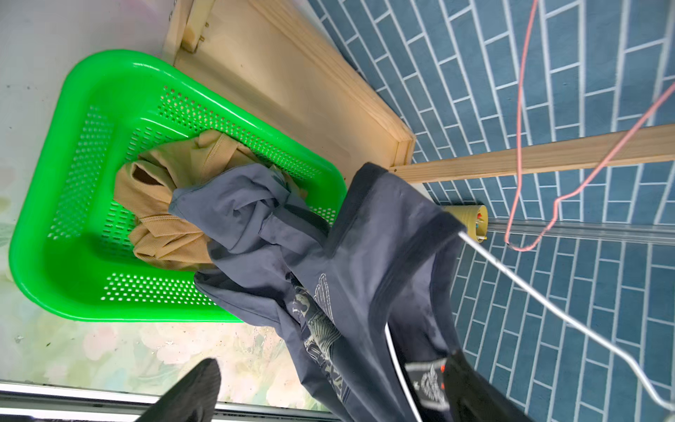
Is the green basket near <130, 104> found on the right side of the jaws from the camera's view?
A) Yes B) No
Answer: B)
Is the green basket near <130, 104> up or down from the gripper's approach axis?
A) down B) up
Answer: B)
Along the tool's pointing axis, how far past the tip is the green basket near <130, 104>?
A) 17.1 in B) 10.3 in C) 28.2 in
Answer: B)
